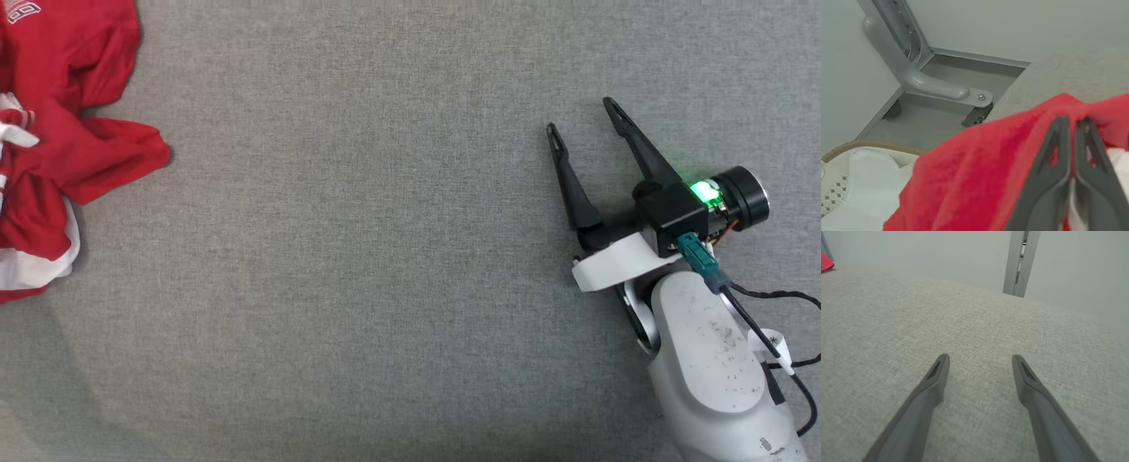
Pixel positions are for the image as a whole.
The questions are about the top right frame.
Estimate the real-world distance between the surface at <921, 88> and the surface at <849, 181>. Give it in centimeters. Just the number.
24.1
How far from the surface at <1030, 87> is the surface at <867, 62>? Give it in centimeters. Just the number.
44.1
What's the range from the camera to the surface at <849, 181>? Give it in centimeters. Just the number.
63.0
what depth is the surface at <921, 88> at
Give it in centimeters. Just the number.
76.1
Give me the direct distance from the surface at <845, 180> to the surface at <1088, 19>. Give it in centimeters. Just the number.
51.6
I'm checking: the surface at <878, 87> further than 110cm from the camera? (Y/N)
N.
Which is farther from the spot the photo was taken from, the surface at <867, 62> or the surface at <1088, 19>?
surface at <867, 62>
